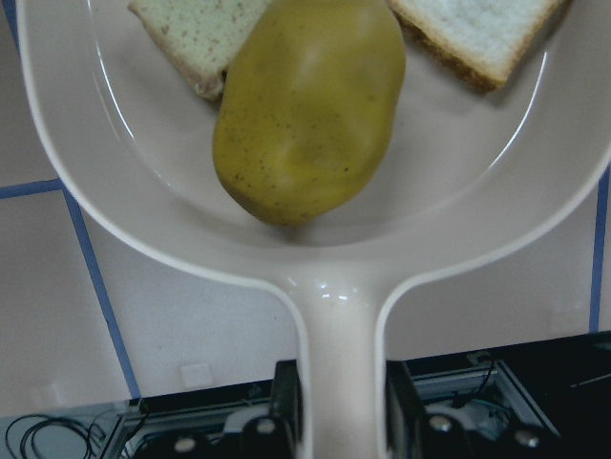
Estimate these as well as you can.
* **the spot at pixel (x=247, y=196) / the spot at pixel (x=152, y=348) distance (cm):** 31.9
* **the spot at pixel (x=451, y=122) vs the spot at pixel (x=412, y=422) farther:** spot at pixel (x=451, y=122)
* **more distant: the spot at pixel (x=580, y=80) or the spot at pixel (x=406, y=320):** spot at pixel (x=406, y=320)
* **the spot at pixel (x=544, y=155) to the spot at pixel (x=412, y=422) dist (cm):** 14.0
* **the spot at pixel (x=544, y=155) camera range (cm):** 19.8
